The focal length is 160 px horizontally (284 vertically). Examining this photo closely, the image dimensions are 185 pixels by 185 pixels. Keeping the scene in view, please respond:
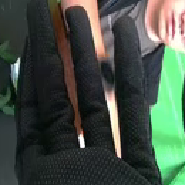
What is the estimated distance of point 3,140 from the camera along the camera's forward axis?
20.5 centimetres

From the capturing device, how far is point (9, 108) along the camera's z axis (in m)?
0.219

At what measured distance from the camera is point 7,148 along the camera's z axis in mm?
209

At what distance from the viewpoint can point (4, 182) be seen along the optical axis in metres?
0.196

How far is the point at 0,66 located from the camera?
0.224 metres

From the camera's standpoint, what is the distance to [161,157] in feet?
5.454

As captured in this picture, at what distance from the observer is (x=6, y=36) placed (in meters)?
0.249

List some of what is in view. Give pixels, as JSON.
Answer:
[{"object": "white flower", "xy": [15, 73]}]
